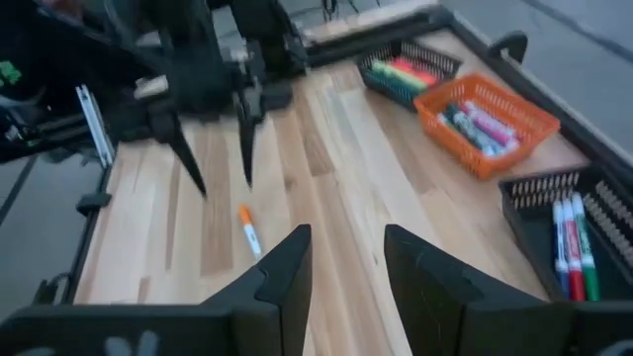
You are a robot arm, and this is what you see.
Input: which is nearer, the marker @ (589,275) or the orange basket
Output: the marker
Input: Find the true width of the orange basket.
Output: about 0.155 m
